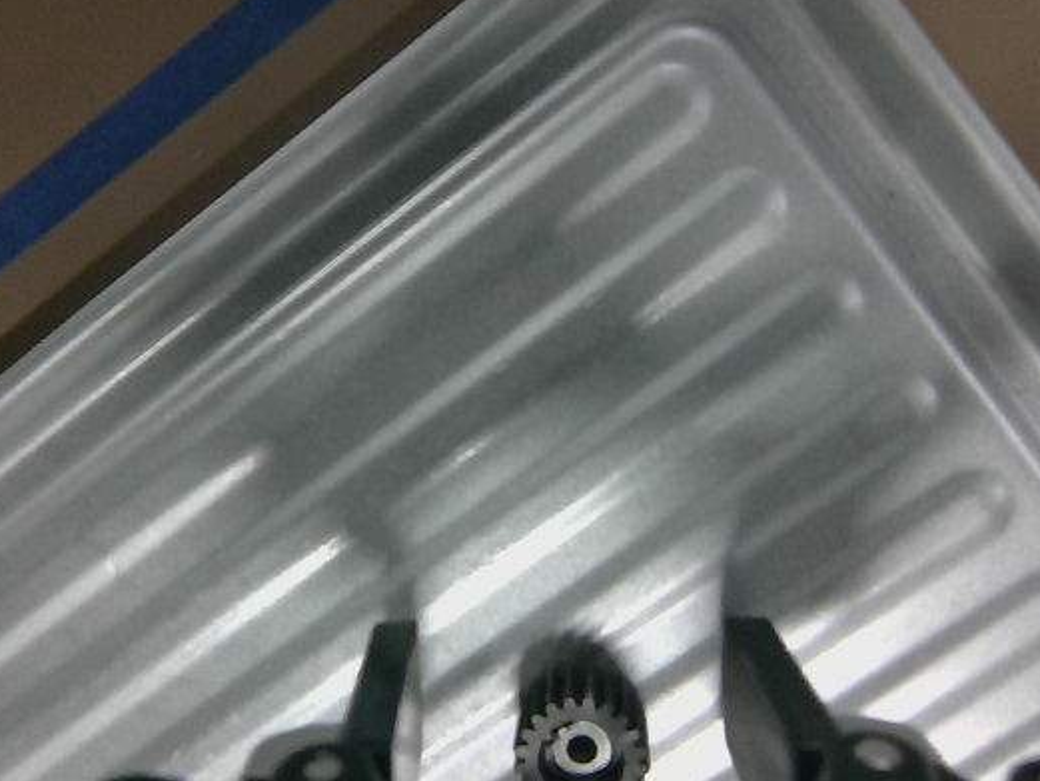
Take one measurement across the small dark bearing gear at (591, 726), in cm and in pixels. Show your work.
Real size ≈ 2.0 cm
Edges: (520, 726), (645, 726)
Apparent size = 645 - 520 = 125 px
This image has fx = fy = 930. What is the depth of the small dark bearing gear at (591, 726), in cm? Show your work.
Distance = focal length · real size / apparent size = 930 · 2.0 / 125 = 14.9 cm
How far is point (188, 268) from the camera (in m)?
0.151
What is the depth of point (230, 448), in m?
0.157
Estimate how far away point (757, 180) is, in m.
0.147
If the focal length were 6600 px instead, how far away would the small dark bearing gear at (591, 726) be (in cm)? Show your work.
Distance = focal length · real size / apparent size = 6600 · 2.0 / 125 = 105.6 cm
